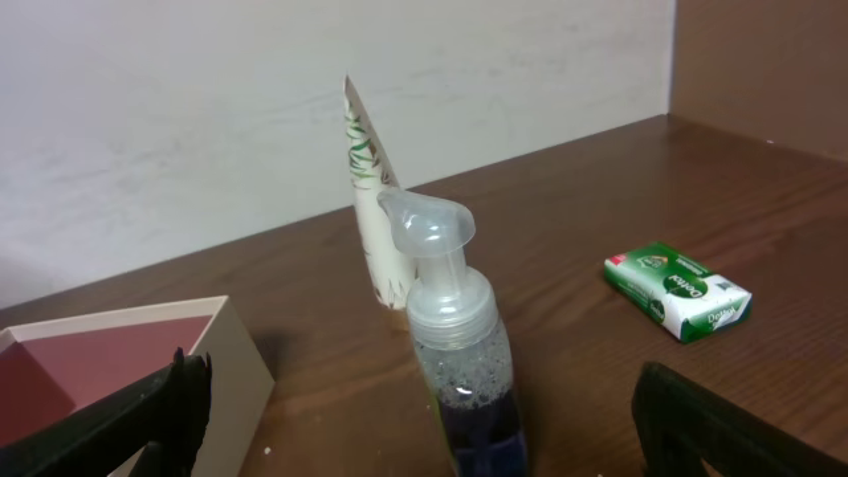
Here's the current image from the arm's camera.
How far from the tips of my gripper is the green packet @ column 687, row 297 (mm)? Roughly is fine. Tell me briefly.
277 millimeters, roughly.
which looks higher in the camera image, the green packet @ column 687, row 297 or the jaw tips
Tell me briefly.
In the camera image, the green packet @ column 687, row 297 appears higher than the jaw tips.
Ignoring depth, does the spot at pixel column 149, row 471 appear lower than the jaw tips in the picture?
Yes.
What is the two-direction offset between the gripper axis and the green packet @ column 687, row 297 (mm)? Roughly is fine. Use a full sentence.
Move the gripper 186 millimeters to the right and 92 millimeters down.
